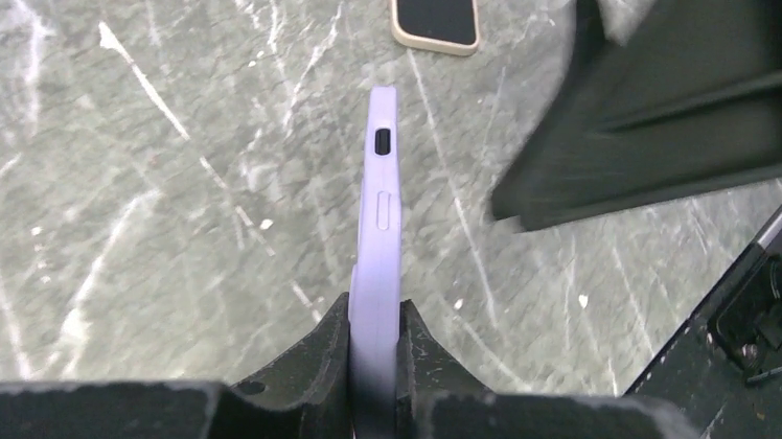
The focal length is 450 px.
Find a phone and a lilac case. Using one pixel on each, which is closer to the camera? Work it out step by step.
Phone: at (433, 23), depth ≈ 36.9 cm
Lilac case: at (374, 290), depth ≈ 11.6 cm
Comparison: 11.6 < 36.9
Closer: lilac case
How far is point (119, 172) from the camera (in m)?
0.278
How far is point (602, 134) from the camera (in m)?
0.124
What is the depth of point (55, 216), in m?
0.262
